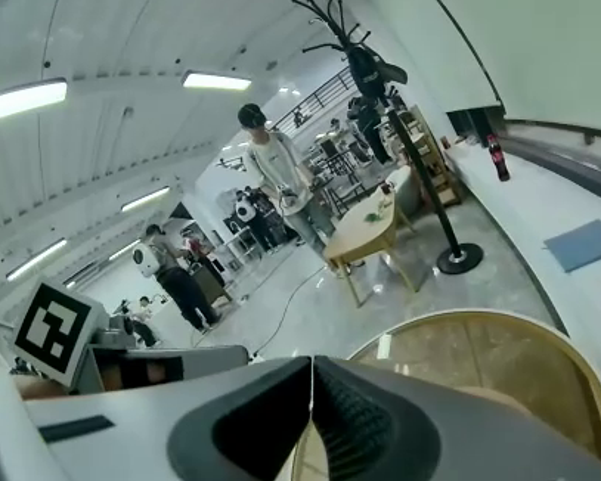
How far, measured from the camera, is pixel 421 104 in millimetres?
2195

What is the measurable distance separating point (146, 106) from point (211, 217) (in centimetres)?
253.7

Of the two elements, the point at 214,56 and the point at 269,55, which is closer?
the point at 214,56

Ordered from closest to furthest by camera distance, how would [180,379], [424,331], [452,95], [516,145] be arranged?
[180,379], [424,331], [516,145], [452,95]

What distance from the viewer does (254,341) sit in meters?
1.953

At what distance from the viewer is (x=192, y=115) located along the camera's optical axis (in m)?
3.298

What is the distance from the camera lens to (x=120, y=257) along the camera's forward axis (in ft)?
14.852

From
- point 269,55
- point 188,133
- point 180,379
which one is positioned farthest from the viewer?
point 188,133

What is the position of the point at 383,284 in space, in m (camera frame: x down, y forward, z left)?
(0.314, 1.536, -0.596)

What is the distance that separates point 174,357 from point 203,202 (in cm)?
488.9

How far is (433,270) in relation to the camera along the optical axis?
1306mm

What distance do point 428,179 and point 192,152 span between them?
461.6 cm

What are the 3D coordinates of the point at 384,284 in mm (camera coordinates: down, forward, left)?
(313, 1529, -605)

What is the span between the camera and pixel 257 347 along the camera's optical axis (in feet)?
6.035

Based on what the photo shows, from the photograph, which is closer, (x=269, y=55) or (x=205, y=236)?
(x=269, y=55)

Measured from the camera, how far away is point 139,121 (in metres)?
2.511

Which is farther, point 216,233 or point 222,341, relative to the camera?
point 216,233

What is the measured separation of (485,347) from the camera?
41.5 cm

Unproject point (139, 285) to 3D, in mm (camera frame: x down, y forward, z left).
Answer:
(1006, 4608, 3758)

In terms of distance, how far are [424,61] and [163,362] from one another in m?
2.470

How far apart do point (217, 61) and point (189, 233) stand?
3.540 m

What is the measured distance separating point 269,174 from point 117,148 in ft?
8.515

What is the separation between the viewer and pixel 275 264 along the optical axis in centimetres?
386.6
